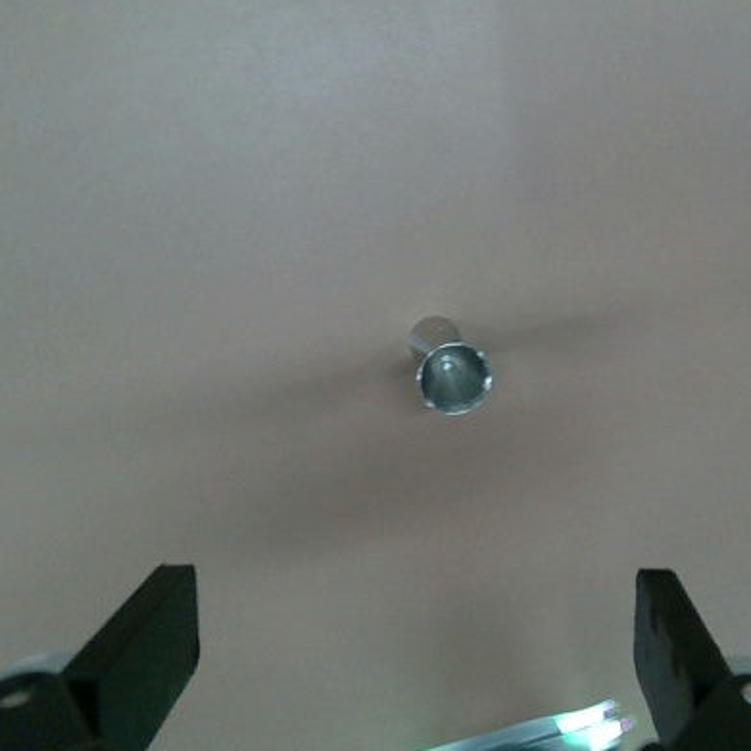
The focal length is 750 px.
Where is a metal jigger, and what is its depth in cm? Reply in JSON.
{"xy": [454, 375], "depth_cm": 49.2}
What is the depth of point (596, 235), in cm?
60.2
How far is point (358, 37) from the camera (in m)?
0.543
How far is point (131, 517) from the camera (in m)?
0.574
